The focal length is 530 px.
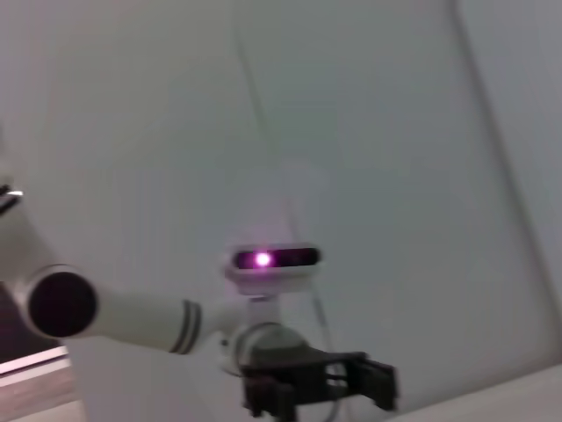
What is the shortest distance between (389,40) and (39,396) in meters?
2.227

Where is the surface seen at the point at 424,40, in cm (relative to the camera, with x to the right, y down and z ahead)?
(22.5, -28.2, 87.6)

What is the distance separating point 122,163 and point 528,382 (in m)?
0.697

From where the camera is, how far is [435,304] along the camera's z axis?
844 mm

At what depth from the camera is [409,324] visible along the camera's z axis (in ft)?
2.727

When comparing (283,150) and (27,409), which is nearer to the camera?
(283,150)

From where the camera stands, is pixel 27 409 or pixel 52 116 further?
pixel 27 409

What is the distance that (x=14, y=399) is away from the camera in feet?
7.801

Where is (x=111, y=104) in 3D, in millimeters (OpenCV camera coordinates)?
(-245, -151, 745)

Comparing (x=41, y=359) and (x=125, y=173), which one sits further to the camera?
(x=41, y=359)

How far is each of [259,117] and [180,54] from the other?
14.3 cm

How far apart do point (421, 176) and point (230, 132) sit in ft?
1.026

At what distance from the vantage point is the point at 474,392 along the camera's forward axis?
84.3 centimetres

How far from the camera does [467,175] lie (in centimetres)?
87.5

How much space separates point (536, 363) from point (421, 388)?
20.9 cm

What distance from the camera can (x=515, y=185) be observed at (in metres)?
0.887

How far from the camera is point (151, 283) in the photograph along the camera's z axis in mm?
750

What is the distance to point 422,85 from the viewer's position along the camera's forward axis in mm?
869

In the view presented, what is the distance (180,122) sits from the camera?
2.518ft

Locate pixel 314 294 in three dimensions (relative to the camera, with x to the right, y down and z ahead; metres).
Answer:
(0.042, 0.125, 0.803)

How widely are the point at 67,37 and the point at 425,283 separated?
25.08 inches
